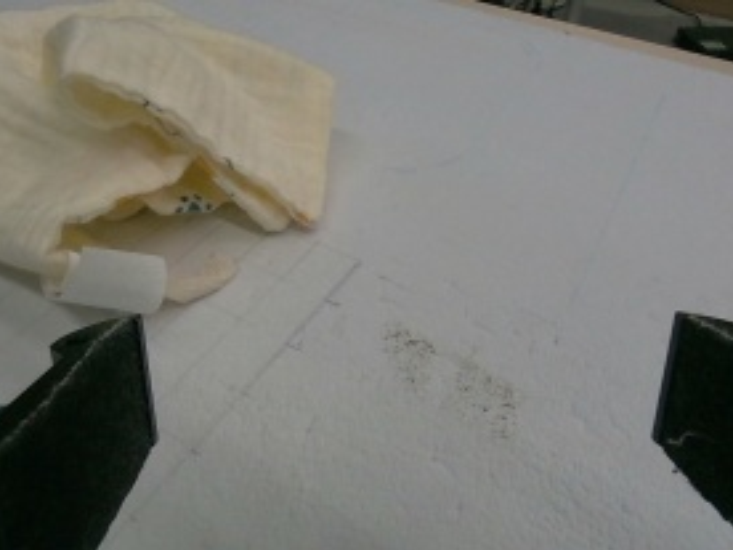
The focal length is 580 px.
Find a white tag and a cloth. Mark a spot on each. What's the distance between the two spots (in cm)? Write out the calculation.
White tag: pixel (112, 280), depth ≈ 18.3 cm
Cloth: pixel (62, 115), depth ≈ 20.1 cm
Gap in the image plane ≈ 6.4 cm
Depth gap = 20.1 - 18.3 = 1.8 cm
Distance = √(gap in the image plane² + depth gap²) = √(6.4² + 1.8²) = 6.6 cm
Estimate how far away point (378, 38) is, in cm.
36.0
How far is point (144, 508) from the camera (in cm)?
15.5
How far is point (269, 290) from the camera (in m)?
0.211
